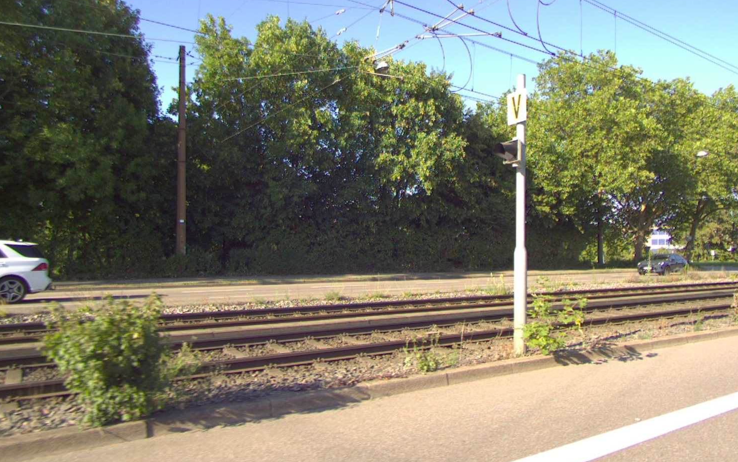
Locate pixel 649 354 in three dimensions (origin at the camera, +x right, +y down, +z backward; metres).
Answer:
(3.78, 1.60, -6.90)

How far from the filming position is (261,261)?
27.5m

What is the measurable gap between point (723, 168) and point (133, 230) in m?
48.2

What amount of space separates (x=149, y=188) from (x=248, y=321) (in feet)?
62.5

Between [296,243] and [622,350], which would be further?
[296,243]

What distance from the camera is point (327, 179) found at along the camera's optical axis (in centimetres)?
3176

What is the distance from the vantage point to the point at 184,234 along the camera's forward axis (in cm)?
2872

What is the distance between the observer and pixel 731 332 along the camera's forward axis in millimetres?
8870

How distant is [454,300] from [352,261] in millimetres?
19512

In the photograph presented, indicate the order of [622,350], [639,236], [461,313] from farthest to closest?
[639,236] → [461,313] → [622,350]

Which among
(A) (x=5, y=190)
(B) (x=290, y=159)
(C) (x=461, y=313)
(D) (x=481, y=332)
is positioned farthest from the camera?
(B) (x=290, y=159)

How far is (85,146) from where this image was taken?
66.4 ft

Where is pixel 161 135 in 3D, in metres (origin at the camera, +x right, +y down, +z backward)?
(-11.01, -4.85, -25.56)

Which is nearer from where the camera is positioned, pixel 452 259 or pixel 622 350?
pixel 622 350

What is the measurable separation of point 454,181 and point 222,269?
666 inches

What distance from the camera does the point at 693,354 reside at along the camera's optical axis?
23.1 ft

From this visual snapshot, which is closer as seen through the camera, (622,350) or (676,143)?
(622,350)

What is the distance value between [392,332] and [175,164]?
872 inches

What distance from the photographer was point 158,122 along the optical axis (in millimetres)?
25024

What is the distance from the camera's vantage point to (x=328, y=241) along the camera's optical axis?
3021 centimetres

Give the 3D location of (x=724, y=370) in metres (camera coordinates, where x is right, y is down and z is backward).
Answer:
(4.31, 1.63, -6.26)

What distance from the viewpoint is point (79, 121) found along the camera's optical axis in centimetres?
2201

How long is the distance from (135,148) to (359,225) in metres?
14.1
